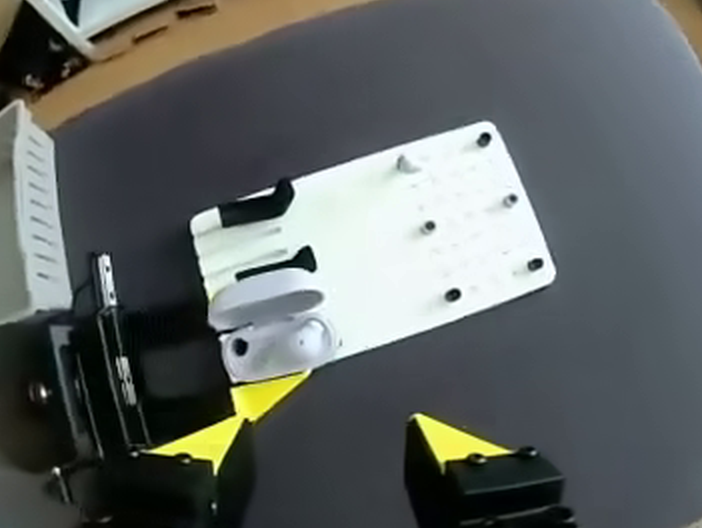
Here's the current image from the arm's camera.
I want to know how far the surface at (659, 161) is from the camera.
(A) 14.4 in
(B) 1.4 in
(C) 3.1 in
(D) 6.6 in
A
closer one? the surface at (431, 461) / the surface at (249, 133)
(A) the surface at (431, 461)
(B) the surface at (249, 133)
A
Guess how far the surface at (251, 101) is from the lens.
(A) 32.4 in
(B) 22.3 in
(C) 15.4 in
C
